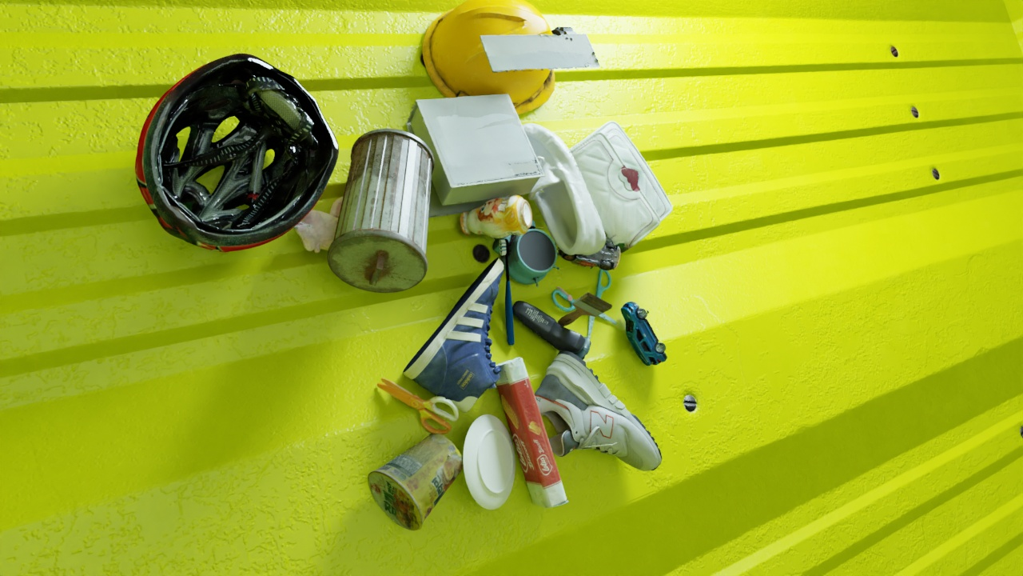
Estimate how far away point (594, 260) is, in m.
1.216
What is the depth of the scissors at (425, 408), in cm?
104.4
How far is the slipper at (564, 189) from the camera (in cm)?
119.8
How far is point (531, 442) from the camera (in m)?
1.081
